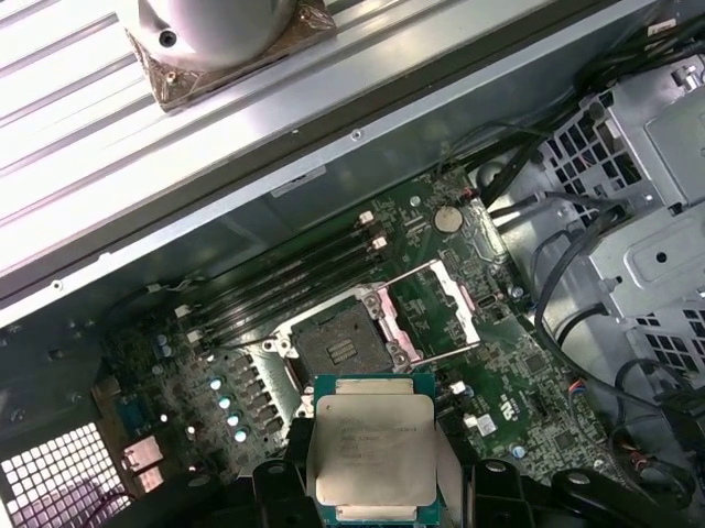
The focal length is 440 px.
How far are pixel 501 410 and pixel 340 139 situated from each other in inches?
9.28

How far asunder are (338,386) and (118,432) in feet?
0.712

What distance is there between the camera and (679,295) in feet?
0.783

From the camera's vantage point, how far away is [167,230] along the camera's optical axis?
0.586 ft

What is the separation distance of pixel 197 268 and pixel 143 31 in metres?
0.186

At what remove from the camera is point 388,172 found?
11.39 inches

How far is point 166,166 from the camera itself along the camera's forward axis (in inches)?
14.09

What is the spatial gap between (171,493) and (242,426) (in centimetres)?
22.9

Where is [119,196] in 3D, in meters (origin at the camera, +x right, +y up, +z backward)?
(-0.189, 0.060, -0.357)

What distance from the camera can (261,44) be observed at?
343mm

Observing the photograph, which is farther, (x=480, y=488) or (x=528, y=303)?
(x=528, y=303)

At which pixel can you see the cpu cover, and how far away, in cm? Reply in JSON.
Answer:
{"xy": [434, 309], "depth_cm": 32.1}

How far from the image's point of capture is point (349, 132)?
180mm

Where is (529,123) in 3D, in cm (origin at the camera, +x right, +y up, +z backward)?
(13.5, 10.9, -32.7)

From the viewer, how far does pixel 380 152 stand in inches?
9.12

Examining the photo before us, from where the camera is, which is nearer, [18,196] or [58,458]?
[58,458]

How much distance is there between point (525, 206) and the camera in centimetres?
34.0

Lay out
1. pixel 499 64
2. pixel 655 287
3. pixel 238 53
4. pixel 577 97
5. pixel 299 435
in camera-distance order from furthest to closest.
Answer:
pixel 238 53 > pixel 577 97 > pixel 655 287 > pixel 499 64 > pixel 299 435
